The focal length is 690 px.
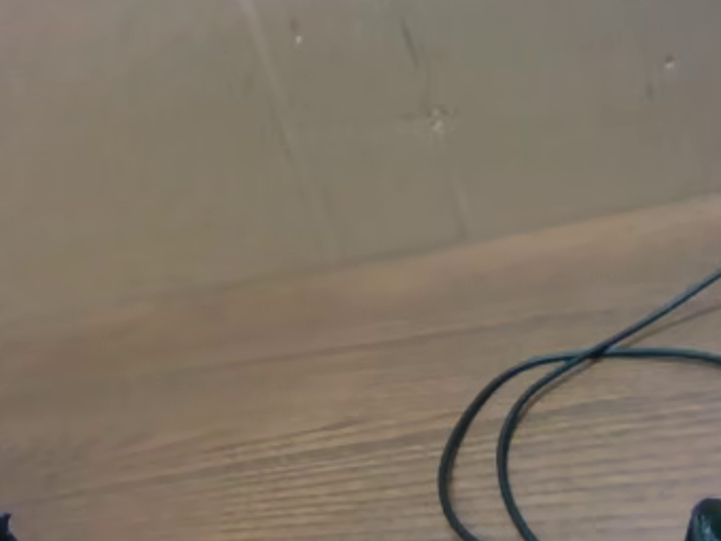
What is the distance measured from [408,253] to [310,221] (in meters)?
0.106

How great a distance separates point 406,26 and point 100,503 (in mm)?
438

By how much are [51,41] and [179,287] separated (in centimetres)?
29.2

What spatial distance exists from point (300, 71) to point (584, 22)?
0.247 m

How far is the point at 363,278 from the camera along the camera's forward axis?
64.7 cm

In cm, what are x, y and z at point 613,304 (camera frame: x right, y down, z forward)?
(17.0, 2.3, 46.5)

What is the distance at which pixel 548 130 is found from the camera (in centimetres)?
57.8

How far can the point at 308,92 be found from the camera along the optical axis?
2.084 ft

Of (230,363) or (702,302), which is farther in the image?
(230,363)

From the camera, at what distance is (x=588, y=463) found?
346 millimetres

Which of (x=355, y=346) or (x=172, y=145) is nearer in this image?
(x=355, y=346)

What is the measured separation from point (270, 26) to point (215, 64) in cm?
7.1

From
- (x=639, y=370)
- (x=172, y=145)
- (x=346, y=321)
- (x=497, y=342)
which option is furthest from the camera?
(x=172, y=145)

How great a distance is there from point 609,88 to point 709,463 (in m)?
0.329

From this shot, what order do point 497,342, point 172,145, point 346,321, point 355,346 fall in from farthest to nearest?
point 172,145 → point 346,321 → point 355,346 → point 497,342

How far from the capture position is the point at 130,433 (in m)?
0.536

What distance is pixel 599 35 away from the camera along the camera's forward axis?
53.3 centimetres

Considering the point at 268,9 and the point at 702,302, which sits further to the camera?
the point at 268,9

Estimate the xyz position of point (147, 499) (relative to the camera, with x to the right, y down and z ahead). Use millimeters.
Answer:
(-141, 152, 451)

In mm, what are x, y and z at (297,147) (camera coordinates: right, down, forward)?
(-60, -118, 663)

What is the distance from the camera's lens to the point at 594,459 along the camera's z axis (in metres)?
0.347

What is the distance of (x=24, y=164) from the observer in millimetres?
791

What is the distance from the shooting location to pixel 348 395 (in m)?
0.478
